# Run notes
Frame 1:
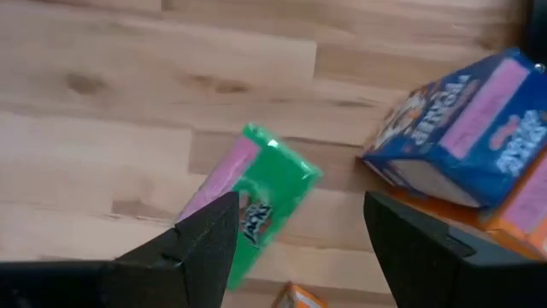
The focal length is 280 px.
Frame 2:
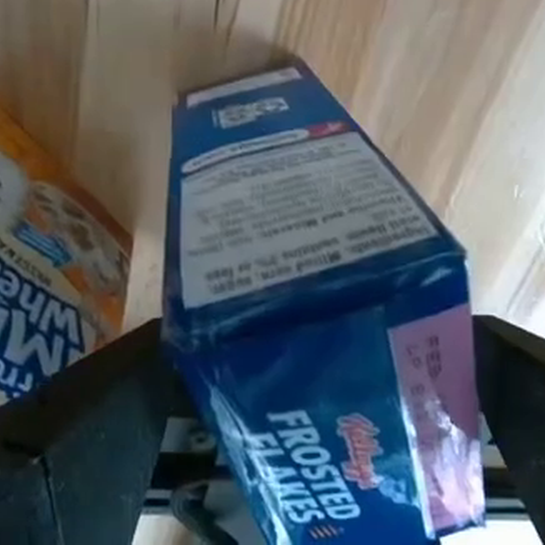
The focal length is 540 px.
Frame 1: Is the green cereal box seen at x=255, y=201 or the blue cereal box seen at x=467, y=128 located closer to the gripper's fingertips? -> the green cereal box
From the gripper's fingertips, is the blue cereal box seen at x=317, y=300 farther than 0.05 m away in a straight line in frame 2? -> no
